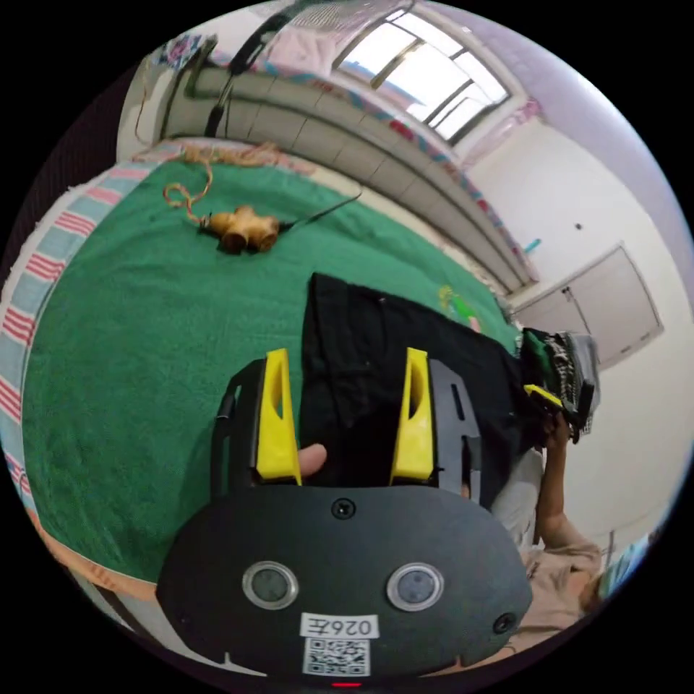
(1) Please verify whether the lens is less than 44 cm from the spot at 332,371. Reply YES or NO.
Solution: YES
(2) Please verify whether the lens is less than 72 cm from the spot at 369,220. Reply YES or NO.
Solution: YES
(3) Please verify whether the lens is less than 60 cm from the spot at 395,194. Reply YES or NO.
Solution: NO
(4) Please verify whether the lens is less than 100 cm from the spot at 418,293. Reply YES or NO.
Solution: YES
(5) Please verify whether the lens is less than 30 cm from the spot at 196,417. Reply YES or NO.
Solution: YES
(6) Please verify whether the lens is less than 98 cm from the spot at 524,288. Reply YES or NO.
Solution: NO
